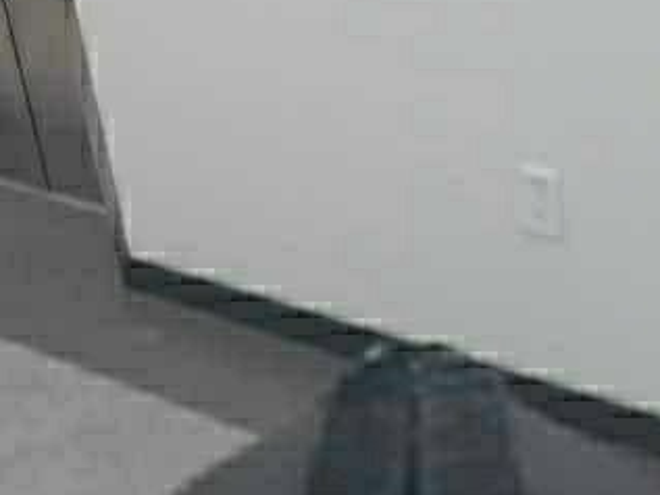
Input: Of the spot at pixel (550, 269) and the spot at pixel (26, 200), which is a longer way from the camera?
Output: the spot at pixel (26, 200)
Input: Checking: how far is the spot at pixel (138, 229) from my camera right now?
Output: 2.71m
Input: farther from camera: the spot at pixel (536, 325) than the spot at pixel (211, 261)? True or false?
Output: false
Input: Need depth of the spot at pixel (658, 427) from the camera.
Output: 2.02m
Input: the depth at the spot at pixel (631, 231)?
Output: 1.92m
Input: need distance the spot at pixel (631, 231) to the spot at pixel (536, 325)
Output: 0.26m
